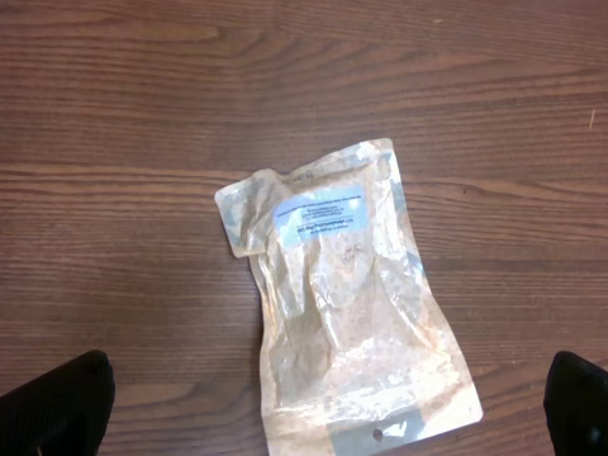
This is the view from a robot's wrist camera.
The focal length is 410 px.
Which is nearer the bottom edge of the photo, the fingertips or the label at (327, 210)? The fingertips
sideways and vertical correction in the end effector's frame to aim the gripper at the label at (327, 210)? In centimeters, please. Right 0.4 cm and down 5.1 cm
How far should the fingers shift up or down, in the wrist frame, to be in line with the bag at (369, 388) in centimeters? Down 16.2 cm
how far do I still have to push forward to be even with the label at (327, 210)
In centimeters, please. About 21.2 cm
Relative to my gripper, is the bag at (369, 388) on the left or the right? Right
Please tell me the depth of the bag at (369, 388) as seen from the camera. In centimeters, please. About 29.7 cm
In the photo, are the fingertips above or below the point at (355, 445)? Above
